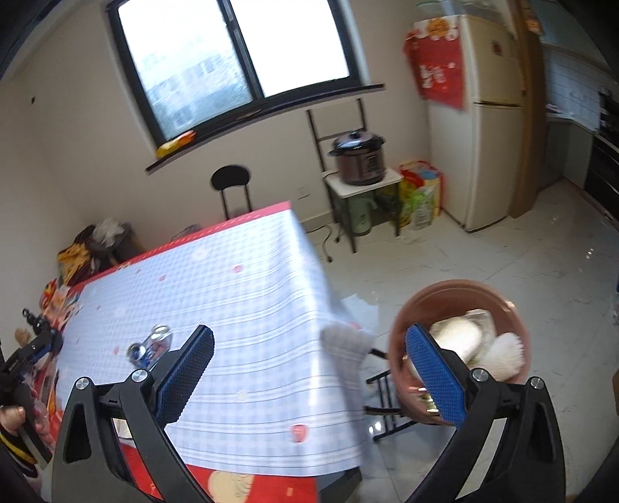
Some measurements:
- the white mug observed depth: not in the image
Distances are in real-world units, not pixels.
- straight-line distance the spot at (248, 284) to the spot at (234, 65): 139 cm
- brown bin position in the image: (457, 305)
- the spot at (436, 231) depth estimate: 143 cm
